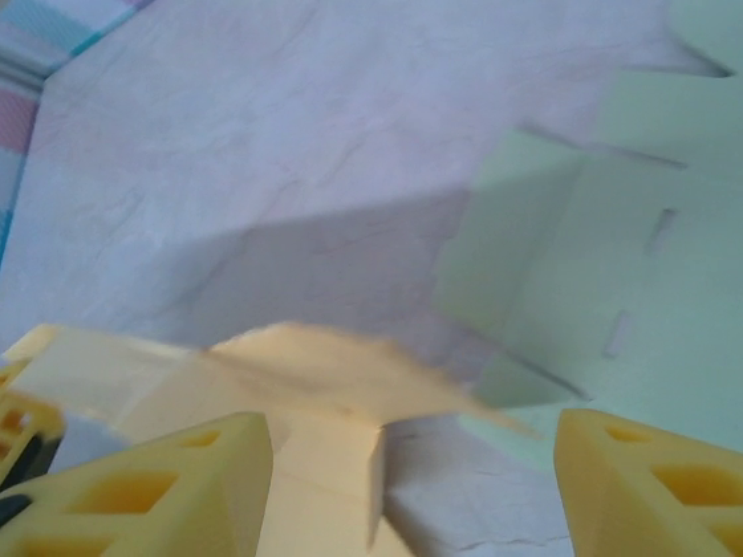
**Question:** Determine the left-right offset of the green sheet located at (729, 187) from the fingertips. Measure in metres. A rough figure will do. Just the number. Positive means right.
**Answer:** 0.12

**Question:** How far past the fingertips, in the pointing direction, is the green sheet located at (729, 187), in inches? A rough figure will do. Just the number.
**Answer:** 5

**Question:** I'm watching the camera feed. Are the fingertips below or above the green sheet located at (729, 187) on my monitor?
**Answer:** below

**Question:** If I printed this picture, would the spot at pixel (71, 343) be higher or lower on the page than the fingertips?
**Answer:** higher

